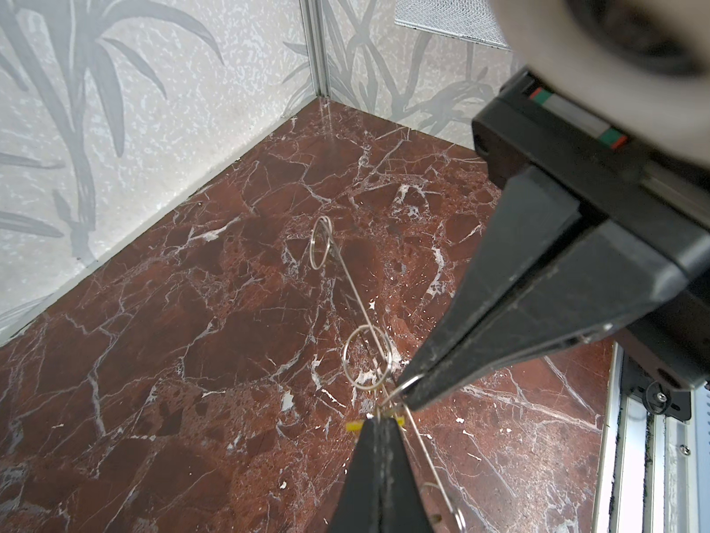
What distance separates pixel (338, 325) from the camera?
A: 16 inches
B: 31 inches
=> A
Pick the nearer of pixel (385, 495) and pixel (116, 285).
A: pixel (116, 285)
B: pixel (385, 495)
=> B
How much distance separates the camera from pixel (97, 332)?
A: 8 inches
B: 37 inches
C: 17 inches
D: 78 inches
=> C
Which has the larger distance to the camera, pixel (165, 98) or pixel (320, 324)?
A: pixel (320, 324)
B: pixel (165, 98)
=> B
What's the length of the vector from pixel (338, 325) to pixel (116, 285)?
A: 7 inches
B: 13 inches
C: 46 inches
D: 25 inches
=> B
